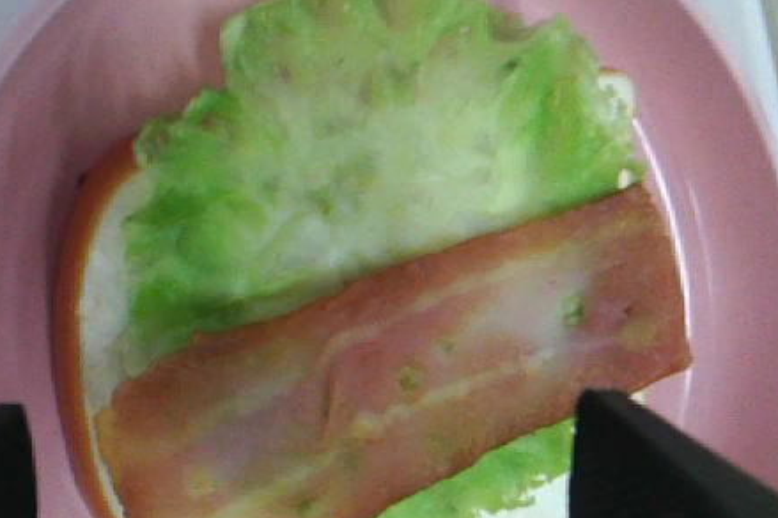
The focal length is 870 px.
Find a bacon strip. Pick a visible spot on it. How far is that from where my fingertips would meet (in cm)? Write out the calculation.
Where the fingertips would meet: at (297, 459), depth ≈ 12.1 cm
Bacon strip: at (268, 437), depth ≈ 15.7 cm
Forward = object depth - fingertip depth = 15.7 - 12.1 = 3.6 cm
Right of the fingertips ≈ -0.5 cm
Down from the fingertips ≈ 0.6 cm
Straight-line distance = √(forward² + right² + down²) = √(3.6² + (-0.5)² + 0.6²) = 3.7 cm
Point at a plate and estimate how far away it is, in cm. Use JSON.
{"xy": [117, 47], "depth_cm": 16.3}
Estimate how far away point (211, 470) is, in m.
0.15
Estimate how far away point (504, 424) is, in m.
0.18
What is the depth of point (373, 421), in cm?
16.6
